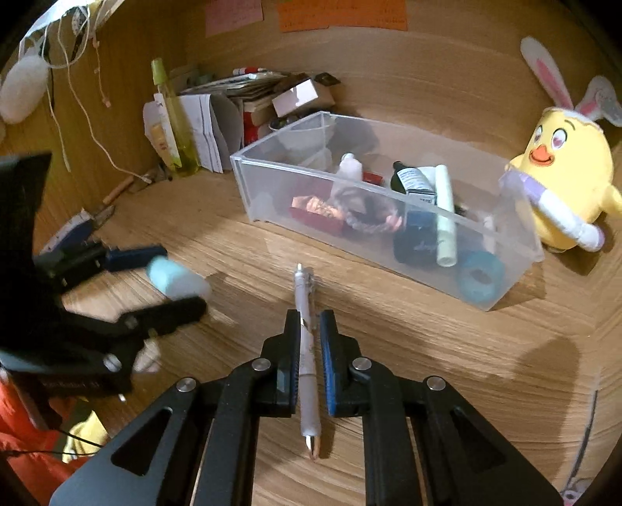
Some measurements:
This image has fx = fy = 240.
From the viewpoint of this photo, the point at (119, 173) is 0.355 metres away.
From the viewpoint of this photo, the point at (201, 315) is 0.131 metres away.
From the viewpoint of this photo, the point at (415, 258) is 0.167 metres away.
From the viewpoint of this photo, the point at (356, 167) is 0.259 metres away.
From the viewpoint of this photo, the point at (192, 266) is 0.218 metres away.
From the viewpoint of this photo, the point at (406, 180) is 0.213 metres away.
